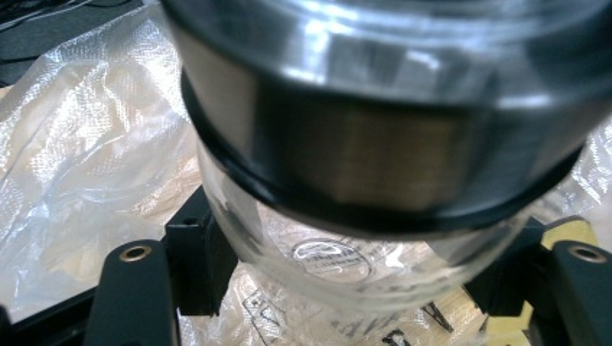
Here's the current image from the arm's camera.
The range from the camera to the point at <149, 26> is 14cm.
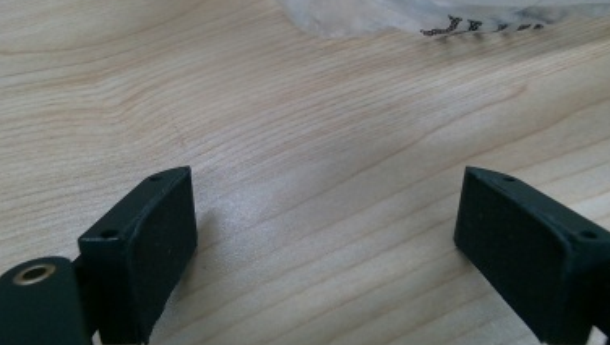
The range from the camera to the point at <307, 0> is 13cm.
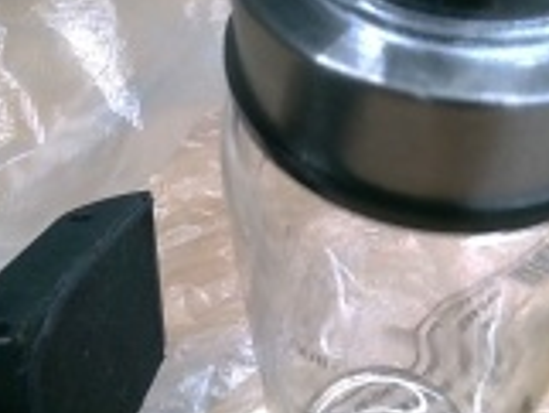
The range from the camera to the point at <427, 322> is 9cm.
